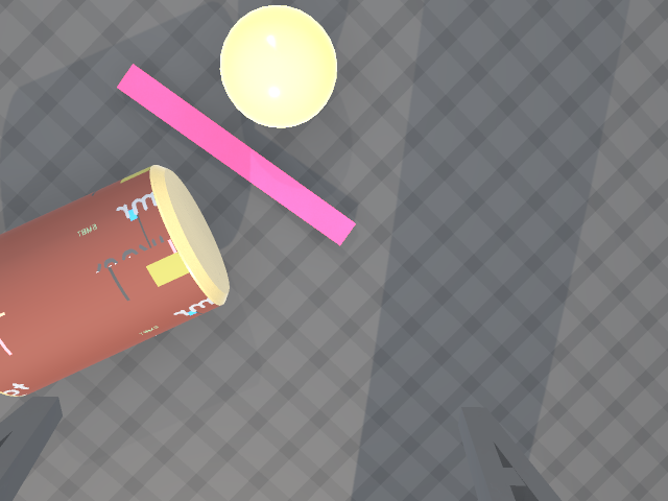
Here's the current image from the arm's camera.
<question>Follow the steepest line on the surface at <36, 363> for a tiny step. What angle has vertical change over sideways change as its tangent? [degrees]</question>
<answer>38</answer>
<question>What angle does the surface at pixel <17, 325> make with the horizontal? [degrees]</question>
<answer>6</answer>
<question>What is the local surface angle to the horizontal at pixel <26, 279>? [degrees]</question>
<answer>18</answer>
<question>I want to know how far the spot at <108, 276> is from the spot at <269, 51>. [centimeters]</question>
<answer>11.9</answer>
